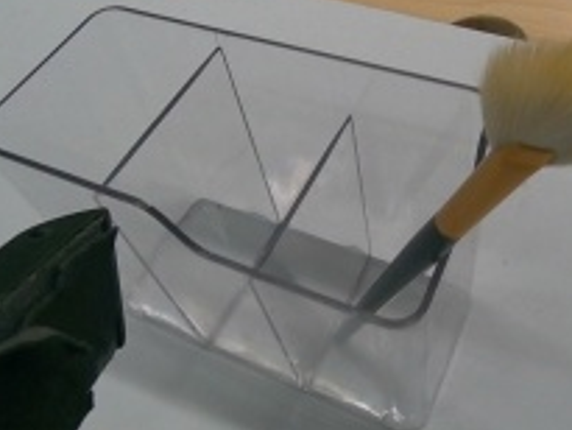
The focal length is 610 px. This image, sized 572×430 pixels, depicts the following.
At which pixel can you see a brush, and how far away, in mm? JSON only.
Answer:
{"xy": [517, 168], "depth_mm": 95}

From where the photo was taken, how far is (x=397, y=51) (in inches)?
12.25

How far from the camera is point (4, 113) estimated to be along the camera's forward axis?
17.5cm

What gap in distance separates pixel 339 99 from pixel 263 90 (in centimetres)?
2.7

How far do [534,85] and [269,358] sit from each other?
0.476ft

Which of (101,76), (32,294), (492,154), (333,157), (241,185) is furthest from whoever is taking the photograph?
(241,185)

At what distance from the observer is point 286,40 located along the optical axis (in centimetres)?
33.0

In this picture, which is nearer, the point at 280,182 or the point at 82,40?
the point at 82,40

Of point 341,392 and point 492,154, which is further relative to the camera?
point 341,392

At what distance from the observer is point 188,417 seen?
0.22 m

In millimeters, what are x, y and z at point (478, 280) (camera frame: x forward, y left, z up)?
(228, -74, -25)

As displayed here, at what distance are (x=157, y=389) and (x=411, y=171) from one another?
4.84 inches

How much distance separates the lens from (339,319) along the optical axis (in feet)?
0.46

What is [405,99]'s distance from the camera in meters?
0.16

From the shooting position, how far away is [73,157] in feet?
0.64

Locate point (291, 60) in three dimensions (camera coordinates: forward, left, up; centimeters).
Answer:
(17.0, -0.2, 4.4)

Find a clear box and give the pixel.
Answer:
(224, 216)

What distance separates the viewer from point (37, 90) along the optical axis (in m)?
0.18

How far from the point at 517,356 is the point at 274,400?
0.287 feet
